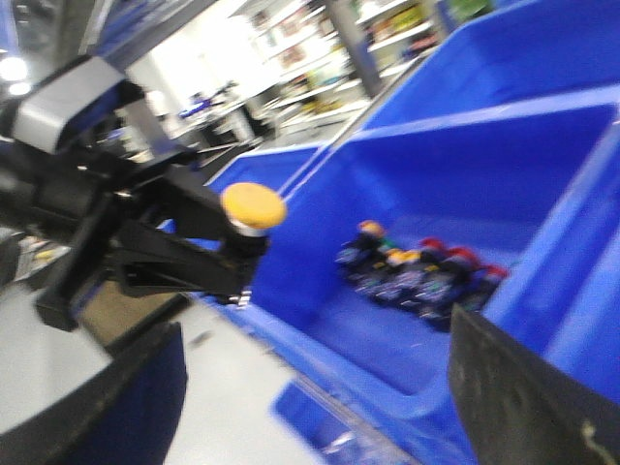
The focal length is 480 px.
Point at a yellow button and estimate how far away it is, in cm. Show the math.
Position in the image: (248, 202)
Opposite edges: (224, 190), (283, 219)
Apparent size = sqrt((283 - 224)^2 + (219 - 190)^2) = 66 px
True size ≈ 3.9 cm
Distance = focal length * true size / apparent size = 480 * 3.9 / 66 = 28.4 cm
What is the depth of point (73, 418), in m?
0.075
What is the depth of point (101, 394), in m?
0.081
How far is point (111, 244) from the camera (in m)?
0.272
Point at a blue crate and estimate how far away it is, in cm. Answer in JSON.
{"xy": [537, 48], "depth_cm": 77.0}
